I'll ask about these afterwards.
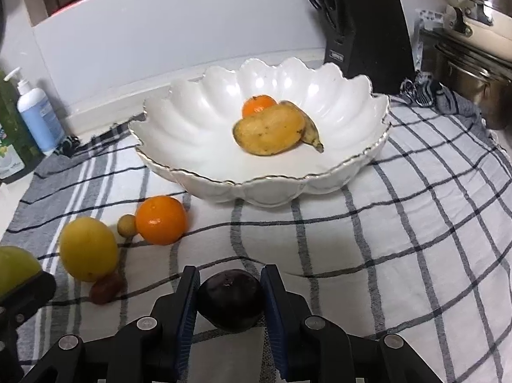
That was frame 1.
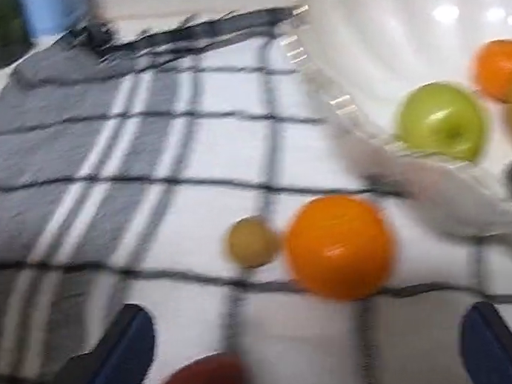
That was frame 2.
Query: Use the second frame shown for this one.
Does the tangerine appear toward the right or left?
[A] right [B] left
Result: A
